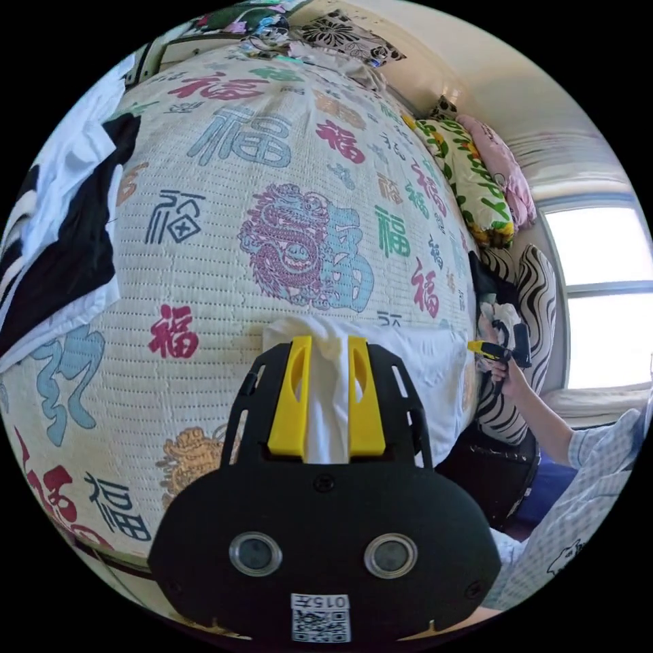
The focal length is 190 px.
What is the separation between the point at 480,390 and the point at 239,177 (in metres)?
0.927

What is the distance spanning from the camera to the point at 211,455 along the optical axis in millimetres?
131

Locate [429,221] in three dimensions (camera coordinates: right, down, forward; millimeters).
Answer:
(237, -267, 374)

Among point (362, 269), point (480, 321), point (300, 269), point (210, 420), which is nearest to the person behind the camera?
point (210, 420)

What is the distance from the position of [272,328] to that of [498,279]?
95.7 centimetres

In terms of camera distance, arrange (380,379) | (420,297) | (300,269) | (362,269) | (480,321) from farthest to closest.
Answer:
(480,321), (420,297), (362,269), (300,269), (380,379)

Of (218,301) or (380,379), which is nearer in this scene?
(380,379)

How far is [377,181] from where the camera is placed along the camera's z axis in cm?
28.2

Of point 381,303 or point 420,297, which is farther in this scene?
point 420,297

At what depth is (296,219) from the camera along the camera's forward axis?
186mm

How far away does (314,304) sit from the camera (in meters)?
0.196

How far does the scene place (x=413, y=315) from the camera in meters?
0.297

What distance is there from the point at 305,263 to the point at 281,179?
11.2cm

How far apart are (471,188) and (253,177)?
1.002 metres

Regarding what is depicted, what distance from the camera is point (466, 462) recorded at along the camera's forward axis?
0.564m

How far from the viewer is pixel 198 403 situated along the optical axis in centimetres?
13.1

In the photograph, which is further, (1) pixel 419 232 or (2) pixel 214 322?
(1) pixel 419 232

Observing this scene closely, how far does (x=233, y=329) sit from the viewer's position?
15.2cm

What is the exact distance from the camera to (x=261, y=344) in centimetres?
16.6

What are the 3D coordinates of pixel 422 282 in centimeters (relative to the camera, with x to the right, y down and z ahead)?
(17.0, -9.3, 32.1)

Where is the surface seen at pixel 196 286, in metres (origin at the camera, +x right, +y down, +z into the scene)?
(-0.111, -0.039, 0.133)

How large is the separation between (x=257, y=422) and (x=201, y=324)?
0.112m

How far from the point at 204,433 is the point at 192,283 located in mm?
128
